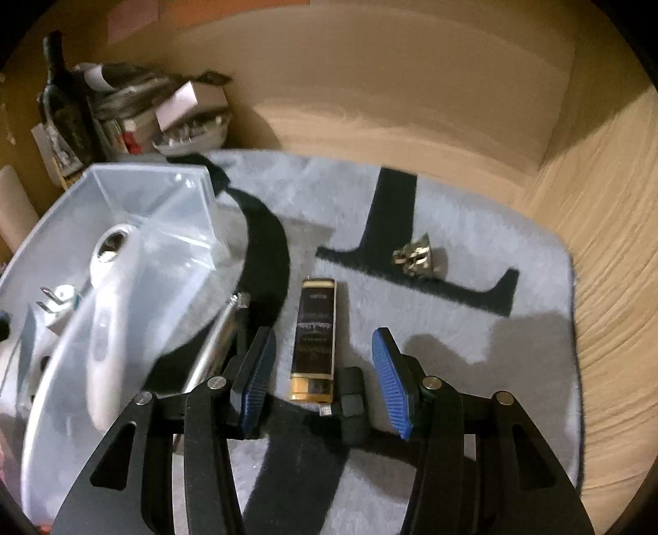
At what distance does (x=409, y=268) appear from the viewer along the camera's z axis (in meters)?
0.172

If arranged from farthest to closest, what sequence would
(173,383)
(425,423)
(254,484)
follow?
(173,383), (254,484), (425,423)

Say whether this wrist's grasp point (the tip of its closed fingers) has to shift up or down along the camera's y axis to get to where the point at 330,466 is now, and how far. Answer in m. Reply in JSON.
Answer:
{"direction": "down", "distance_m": 0.063}

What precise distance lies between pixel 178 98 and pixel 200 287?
0.244 metres

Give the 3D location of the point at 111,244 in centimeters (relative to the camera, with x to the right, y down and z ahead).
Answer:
(-15.7, -2.2, 14.0)

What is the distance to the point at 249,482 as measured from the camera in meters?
0.096

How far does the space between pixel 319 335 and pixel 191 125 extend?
28.9cm

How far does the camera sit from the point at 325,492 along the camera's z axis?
0.094 metres

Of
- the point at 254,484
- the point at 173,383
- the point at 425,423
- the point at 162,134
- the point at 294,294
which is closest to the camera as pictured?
the point at 425,423

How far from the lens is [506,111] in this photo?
19.2 centimetres

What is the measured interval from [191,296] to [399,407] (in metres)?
0.151

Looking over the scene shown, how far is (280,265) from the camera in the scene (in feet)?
0.600

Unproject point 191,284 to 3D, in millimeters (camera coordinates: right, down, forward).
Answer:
(-95, 8, 169)

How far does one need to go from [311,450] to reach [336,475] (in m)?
0.020

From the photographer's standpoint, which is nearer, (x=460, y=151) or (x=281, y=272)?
(x=281, y=272)

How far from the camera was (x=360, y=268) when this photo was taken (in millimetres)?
184

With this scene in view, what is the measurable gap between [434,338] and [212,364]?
5.40 inches

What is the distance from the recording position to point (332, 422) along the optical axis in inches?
4.73

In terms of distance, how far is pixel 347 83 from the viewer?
9.32 inches

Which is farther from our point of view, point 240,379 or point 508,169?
point 508,169

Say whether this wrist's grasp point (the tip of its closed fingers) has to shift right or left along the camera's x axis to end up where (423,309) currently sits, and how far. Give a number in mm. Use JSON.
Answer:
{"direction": "right", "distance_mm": 69}

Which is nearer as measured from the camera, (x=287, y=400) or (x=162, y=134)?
(x=287, y=400)

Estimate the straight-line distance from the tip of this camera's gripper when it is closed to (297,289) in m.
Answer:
0.053

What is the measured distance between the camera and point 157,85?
208 millimetres

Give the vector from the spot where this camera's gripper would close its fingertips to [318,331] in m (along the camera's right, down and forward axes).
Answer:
(-0.003, -0.004, 0.013)

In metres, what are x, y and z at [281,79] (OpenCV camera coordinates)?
(-0.050, -0.243, 0.247)

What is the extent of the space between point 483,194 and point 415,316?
24.5cm
